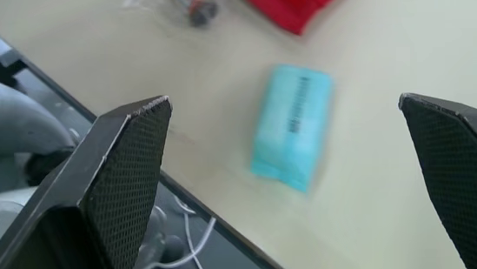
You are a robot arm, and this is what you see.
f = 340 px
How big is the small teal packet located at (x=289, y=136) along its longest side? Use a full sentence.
The true length of the small teal packet located at (x=289, y=136), not its pixel size, is 8.3 centimeters.
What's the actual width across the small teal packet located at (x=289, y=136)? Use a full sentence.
The true width of the small teal packet located at (x=289, y=136) is 4.4 centimeters.
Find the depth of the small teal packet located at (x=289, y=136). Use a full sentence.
Along the camera's viewing axis, the small teal packet located at (x=289, y=136) is 22.1 centimeters out.
